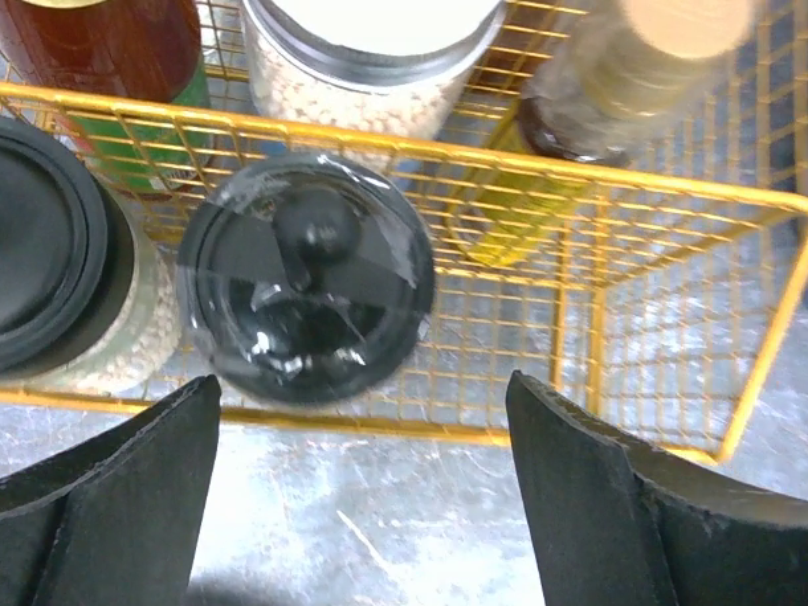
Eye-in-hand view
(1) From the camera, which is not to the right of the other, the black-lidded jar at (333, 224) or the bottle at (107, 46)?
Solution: the bottle
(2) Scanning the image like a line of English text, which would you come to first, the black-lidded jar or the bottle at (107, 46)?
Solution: the bottle
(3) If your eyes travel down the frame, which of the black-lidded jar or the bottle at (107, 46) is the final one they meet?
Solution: the black-lidded jar
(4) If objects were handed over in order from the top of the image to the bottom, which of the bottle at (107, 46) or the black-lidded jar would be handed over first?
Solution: the bottle
